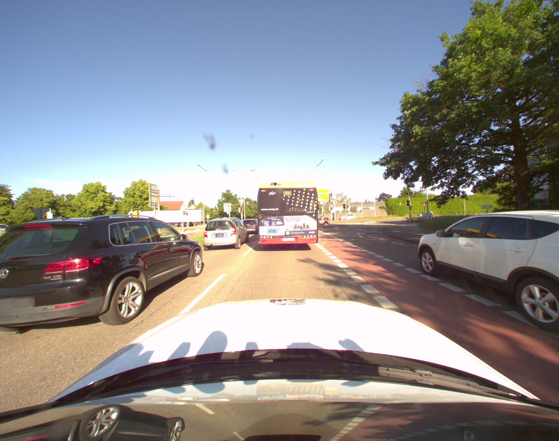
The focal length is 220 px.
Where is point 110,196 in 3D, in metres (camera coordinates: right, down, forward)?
(-51.81, -7.43, 68.34)

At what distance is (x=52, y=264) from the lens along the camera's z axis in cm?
280

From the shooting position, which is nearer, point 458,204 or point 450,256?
point 450,256

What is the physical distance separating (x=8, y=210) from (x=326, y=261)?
8622 cm

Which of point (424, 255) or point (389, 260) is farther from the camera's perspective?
point (389, 260)

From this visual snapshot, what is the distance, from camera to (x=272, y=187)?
362 inches

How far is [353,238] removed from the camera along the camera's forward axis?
46.6ft

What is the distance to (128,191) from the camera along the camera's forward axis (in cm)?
5508

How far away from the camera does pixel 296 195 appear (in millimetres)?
9157

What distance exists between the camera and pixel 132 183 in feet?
189

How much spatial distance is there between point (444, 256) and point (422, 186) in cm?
1515

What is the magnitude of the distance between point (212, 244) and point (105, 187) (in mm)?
66783

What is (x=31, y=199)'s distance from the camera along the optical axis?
5570 cm

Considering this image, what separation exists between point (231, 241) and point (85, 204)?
62.6 metres

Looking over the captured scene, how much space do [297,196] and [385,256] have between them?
4045mm

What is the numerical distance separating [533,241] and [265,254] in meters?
7.34

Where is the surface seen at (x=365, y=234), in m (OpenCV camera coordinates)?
(6.98, 1.06, 17.52)

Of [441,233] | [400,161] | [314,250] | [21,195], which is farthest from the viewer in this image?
[21,195]

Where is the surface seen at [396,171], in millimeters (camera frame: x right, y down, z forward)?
(7712, -3175, 14164)

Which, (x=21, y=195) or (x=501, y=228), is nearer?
(x=501, y=228)

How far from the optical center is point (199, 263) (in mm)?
6355

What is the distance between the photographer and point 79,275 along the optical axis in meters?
2.92

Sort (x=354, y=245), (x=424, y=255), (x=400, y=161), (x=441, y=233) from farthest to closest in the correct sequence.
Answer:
(x=400, y=161), (x=354, y=245), (x=424, y=255), (x=441, y=233)
